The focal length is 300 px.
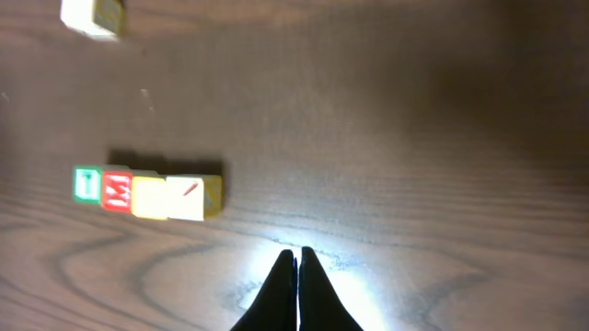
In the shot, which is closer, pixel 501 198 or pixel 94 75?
pixel 501 198

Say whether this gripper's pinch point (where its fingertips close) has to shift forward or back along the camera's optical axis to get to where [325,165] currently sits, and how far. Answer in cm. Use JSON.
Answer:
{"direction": "forward", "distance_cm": 12.7}

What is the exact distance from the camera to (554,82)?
7.29 inches

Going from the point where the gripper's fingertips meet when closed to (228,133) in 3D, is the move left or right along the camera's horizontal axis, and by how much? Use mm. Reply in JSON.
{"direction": "left", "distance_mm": 51}

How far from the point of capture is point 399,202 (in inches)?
8.21

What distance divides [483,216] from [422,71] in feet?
0.346

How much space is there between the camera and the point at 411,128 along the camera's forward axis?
0.677ft

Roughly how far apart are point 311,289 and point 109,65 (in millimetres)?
292

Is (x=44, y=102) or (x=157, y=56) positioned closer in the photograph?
(x=157, y=56)

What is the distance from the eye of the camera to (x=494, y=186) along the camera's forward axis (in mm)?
194

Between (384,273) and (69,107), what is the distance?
1.039ft

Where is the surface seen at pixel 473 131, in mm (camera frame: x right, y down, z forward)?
(121, -21, 197)

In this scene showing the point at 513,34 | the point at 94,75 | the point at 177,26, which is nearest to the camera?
the point at 513,34

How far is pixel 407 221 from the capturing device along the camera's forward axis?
0.207m

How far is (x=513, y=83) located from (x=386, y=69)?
0.079 m

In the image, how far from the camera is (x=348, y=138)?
0.217m

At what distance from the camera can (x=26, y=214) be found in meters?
0.300

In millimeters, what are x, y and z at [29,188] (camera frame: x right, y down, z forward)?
(-263, 24, 297)

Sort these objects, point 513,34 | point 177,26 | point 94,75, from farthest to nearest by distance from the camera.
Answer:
point 94,75 → point 177,26 → point 513,34

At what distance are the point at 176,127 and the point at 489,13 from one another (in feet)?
0.804

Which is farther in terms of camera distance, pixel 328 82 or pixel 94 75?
pixel 94 75

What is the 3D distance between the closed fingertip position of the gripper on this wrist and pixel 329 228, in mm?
130

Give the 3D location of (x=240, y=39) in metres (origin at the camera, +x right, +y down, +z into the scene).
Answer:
(-0.041, -0.099, 0.238)

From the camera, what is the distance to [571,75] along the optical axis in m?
0.183

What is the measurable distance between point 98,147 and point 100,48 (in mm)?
92

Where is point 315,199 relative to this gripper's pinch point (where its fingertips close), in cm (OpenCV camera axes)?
(1.8, -0.9, 12.9)

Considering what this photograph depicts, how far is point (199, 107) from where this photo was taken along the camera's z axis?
0.813 feet
